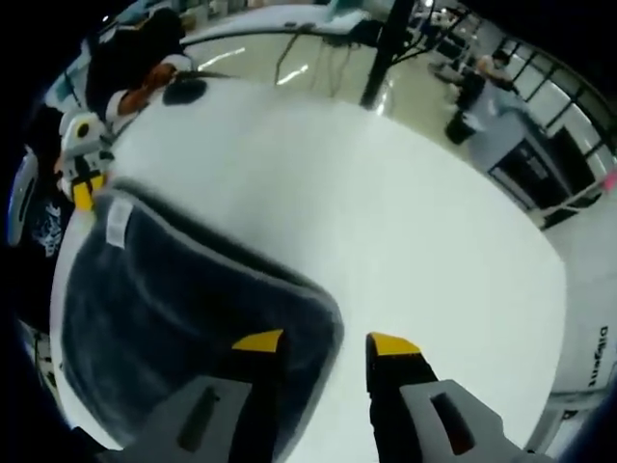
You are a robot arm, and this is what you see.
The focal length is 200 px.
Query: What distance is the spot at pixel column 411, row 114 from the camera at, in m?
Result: 1.532 m
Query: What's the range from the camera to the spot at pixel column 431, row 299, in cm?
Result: 18.5 cm
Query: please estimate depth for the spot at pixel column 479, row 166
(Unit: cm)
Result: 136.9 cm
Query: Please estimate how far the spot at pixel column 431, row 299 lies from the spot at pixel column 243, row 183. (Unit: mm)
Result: 230 mm
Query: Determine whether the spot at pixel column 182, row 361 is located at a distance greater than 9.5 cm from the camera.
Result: yes
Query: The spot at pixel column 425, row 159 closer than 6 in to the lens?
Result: no
